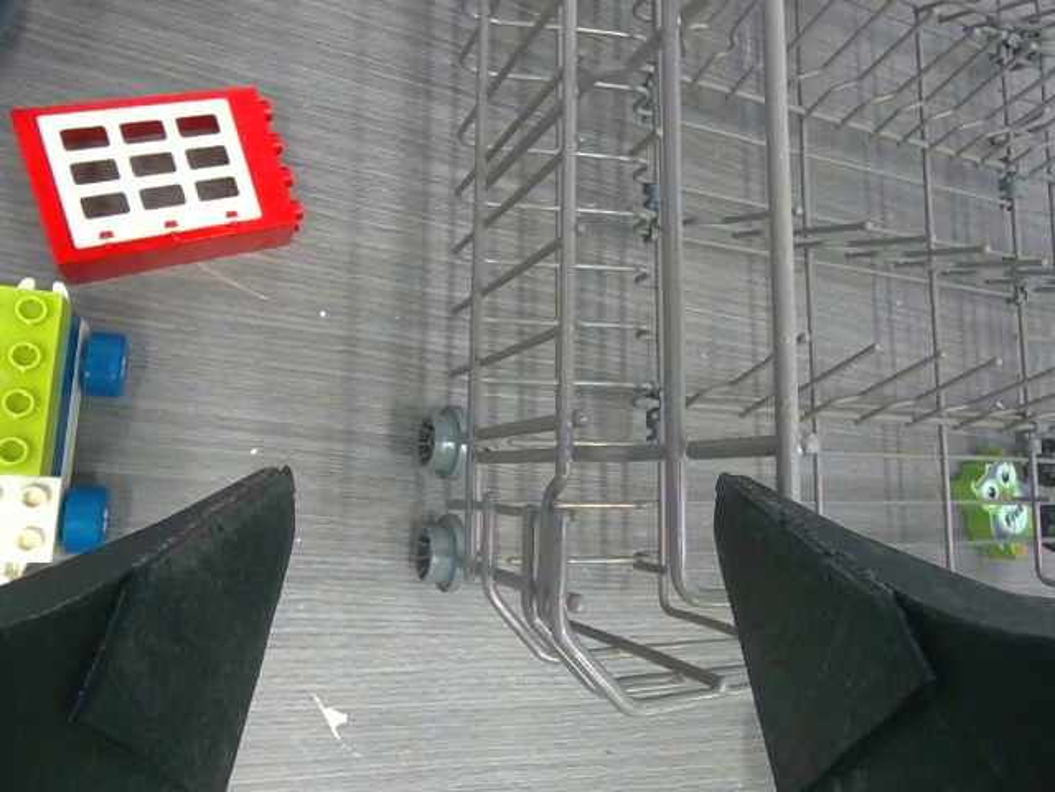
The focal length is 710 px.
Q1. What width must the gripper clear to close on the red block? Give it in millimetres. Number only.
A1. 69

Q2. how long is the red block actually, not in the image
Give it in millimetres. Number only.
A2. 97

